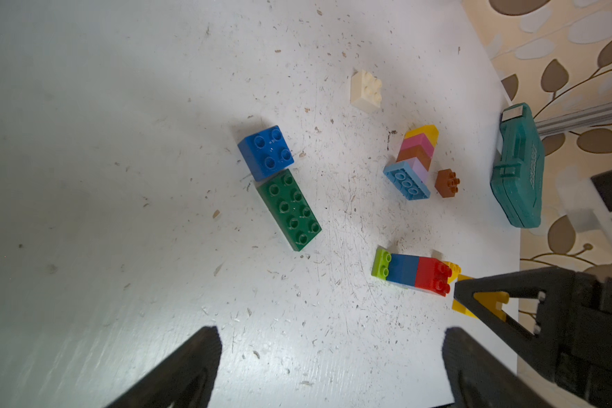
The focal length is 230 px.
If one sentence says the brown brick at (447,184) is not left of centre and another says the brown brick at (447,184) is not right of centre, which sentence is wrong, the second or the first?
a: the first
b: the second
b
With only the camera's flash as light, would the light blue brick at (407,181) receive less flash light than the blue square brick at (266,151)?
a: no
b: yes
b
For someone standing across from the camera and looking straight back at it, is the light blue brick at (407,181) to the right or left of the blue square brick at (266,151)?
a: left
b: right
a
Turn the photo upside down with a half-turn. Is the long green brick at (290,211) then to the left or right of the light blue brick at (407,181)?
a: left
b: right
b
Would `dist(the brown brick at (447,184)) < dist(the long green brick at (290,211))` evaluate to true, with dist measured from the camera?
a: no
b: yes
a
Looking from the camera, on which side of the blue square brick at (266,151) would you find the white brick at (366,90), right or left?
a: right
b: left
a
